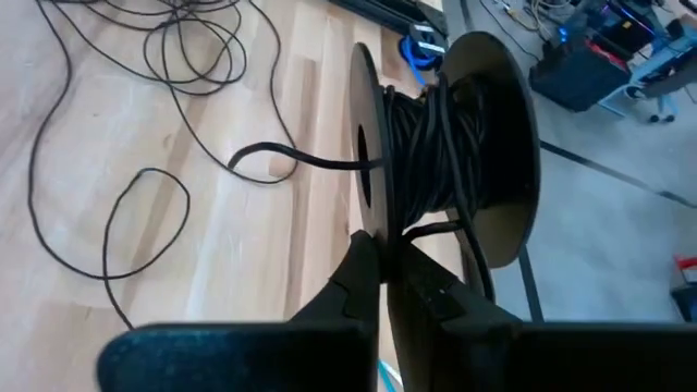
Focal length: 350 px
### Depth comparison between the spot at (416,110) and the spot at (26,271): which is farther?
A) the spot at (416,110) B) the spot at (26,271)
B

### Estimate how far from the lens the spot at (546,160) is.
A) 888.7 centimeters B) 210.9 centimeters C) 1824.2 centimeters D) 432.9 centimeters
B

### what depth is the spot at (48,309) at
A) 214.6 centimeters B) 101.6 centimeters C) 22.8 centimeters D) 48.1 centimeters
C

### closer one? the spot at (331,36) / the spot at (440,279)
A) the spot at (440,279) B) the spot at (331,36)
A

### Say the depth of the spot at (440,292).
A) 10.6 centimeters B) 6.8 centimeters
B

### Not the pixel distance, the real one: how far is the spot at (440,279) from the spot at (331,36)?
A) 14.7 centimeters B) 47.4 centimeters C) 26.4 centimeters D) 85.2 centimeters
B

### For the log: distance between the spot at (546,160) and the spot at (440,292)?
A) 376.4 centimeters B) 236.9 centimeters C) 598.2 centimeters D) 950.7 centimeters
B

